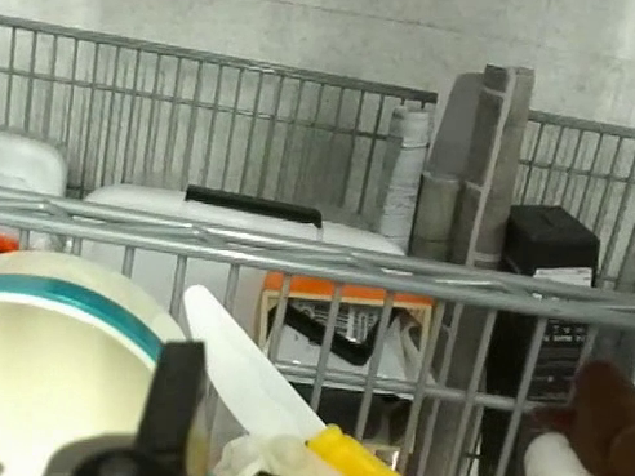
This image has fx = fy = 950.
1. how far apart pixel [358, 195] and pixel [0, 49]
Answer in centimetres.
That's roughly 40.8 centimetres.
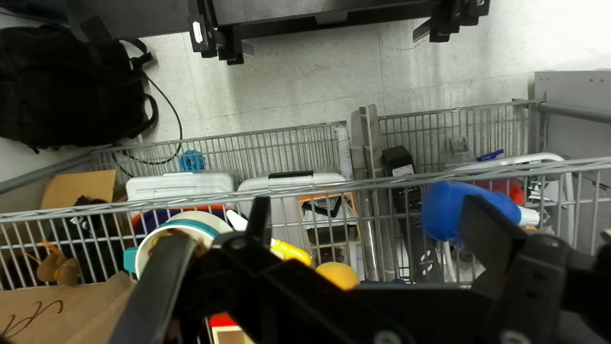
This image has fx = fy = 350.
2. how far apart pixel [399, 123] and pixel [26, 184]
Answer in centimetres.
That's roughly 102.4 centimetres.
